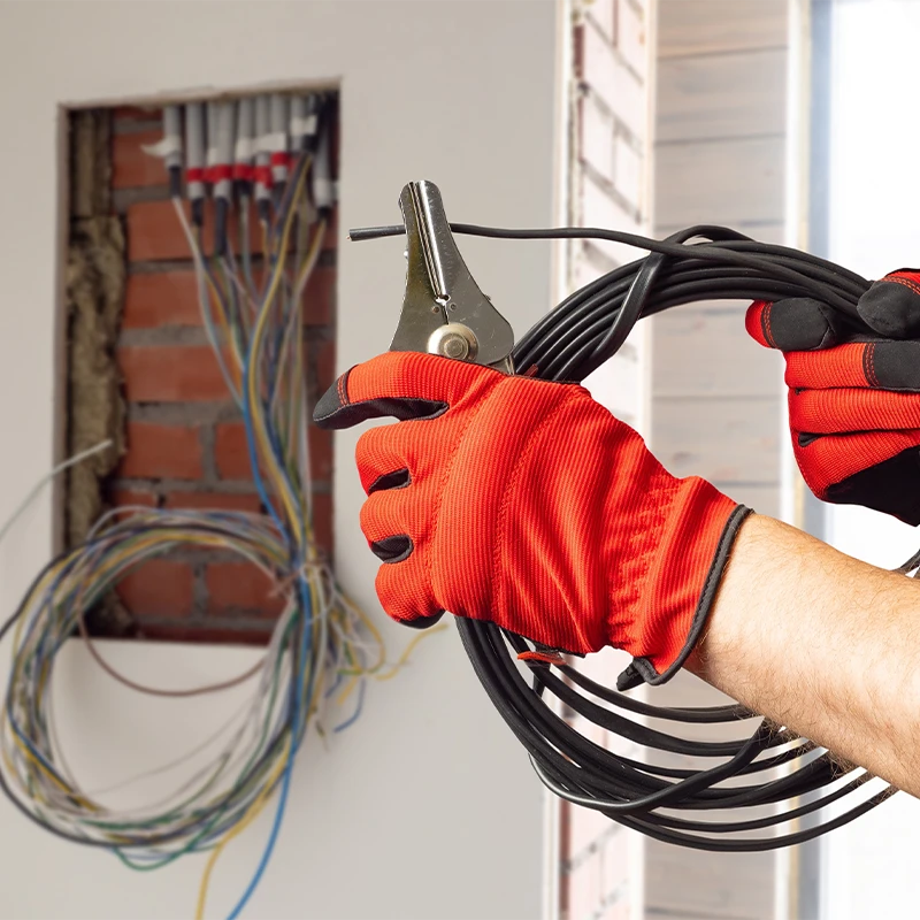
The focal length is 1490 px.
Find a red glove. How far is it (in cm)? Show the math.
Position in the image: (528, 511)
Edges: (321, 400), (711, 604)
Size in the image = √((711 - 321)² + (604 - 400)²) = 440 px
Physical size ≈ 19.8 cm
Distance = focal length · physical size / size in the image = 1490 · 19.8 / 440 = 67.0 cm
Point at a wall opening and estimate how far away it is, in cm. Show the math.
Position in the image: (175, 343)
Edges: (170, 637), (202, 99)
Size in the image = √((202 - 170)² + (637 - 99)²) = 539 px
Physical size ≈ 40.1 cm
Distance = focal length · physical size / size in the image = 1490 · 40.1 / 539 = 110.9 cm
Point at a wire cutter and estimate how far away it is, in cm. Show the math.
Position in the image: (445, 291)
Edges: (404, 188), (475, 362)
Size in the image = √((475 - 404)² + (362 - 188)²) = 188 px
Physical size ≈ 8.9 cm
Distance = focal length · physical size / size in the image = 1490 · 8.9 / 188 = 70.5 cm
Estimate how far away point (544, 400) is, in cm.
67.6
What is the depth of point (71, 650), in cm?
107.9
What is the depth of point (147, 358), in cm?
112.0
